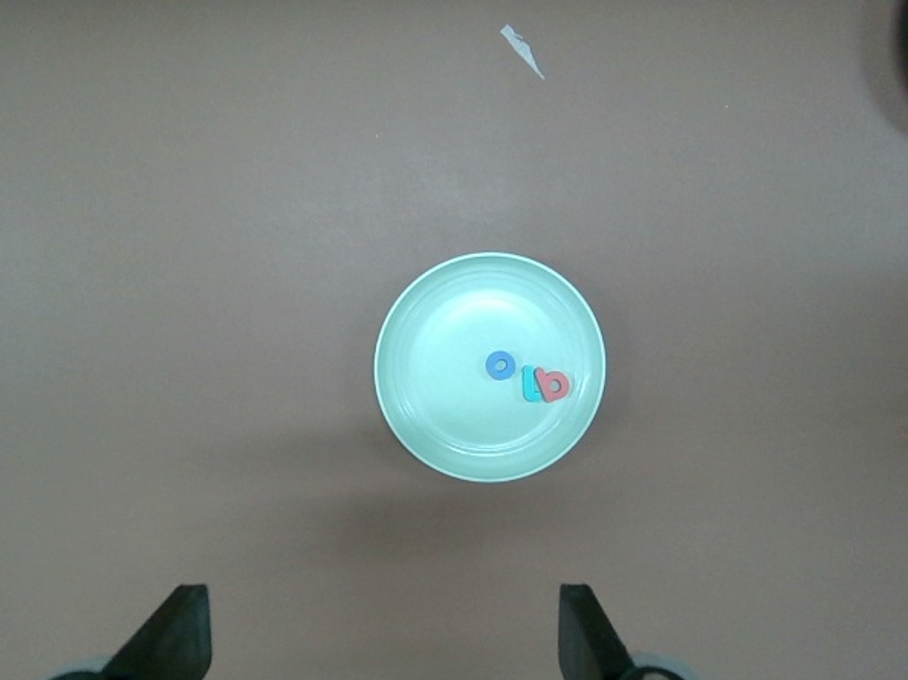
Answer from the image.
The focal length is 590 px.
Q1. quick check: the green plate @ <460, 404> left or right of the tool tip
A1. right

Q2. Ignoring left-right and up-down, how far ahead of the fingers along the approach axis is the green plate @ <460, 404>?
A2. 36.6 centimetres

